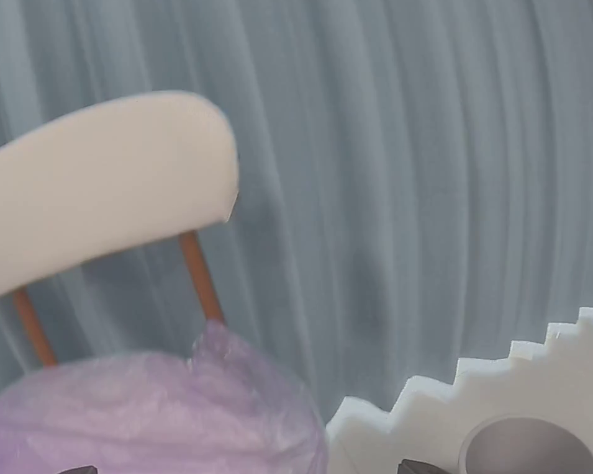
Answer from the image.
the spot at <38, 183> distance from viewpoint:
340 mm
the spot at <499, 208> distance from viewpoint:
766 mm
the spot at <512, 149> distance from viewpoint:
727 mm
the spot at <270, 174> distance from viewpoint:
570 mm
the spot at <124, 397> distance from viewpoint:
268 mm
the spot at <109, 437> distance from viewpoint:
212 mm
